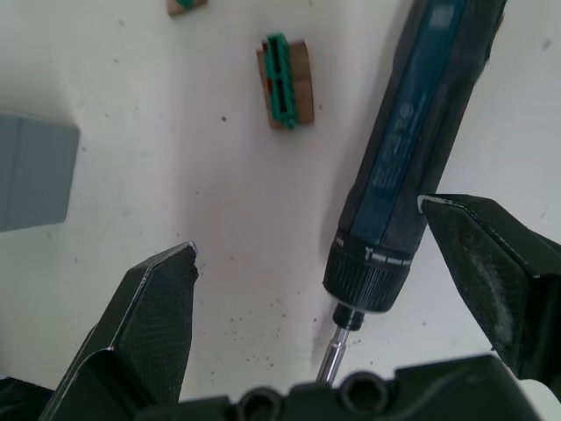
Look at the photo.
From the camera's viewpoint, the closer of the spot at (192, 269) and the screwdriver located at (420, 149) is the spot at (192, 269).
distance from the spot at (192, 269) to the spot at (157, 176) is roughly 13 cm
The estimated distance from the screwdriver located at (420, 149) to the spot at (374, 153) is 2 cm.
